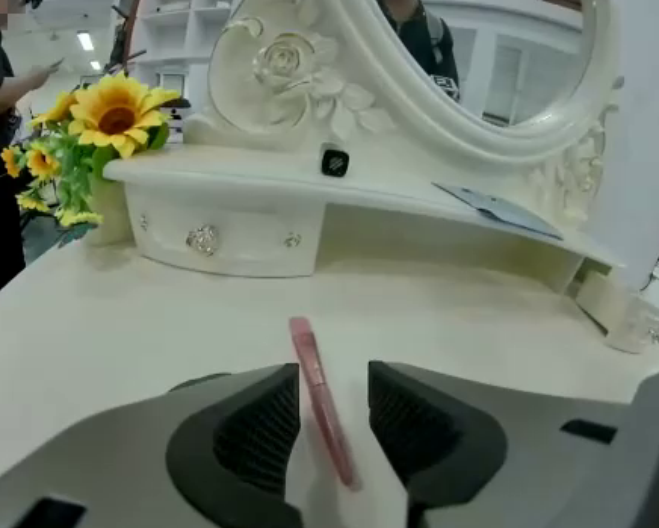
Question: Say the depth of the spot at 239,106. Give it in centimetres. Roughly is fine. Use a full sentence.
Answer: The distance between the lens and the spot at 239,106 is 21cm.

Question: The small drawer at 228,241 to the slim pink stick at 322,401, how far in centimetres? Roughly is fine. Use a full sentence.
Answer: The segment joining the small drawer at 228,241 and the slim pink stick at 322,401 has a length of 13cm.

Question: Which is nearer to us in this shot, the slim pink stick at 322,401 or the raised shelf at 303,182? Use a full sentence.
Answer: Looking at the slim pink stick at 322,401 and the raised shelf at 303,182, the camera sits closer to the slim pink stick.

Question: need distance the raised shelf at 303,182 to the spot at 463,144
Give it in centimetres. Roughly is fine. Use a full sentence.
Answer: distance from the raised shelf at 303,182 to the spot at 463,144 is roughly 22cm

